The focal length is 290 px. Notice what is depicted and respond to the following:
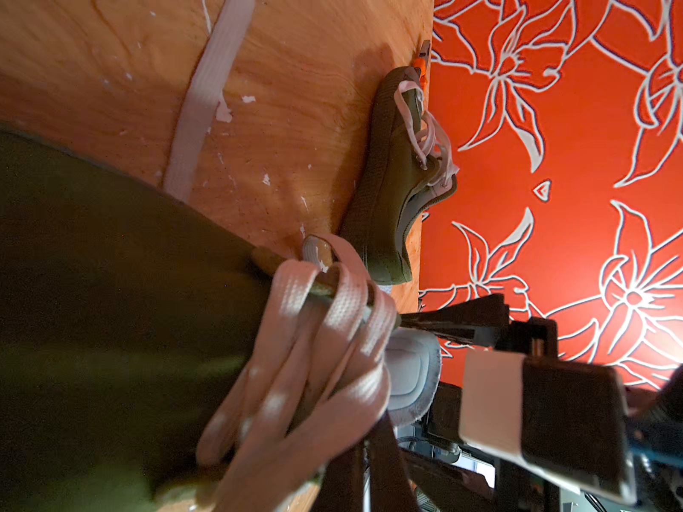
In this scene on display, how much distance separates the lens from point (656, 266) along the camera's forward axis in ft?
1.748

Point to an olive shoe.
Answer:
(84, 287)

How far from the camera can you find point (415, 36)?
0.457 meters

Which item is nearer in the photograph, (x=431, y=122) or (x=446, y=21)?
(x=431, y=122)

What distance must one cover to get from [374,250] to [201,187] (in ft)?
0.488

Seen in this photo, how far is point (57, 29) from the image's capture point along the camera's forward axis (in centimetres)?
9.6

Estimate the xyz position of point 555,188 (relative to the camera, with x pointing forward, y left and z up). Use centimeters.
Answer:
(58.6, -46.7, 13.9)

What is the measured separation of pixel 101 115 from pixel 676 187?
829 mm

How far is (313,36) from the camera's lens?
0.696ft

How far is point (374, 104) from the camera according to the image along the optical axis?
0.328 m

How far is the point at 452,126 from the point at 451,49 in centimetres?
15.5

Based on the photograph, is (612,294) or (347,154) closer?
(347,154)

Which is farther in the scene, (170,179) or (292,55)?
(292,55)

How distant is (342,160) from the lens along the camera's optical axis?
10.78 inches

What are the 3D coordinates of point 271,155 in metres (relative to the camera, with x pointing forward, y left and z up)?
(0.188, 0.044, 0.061)

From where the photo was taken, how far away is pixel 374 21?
1.002 ft

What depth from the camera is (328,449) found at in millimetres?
75

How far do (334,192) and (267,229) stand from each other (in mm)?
95
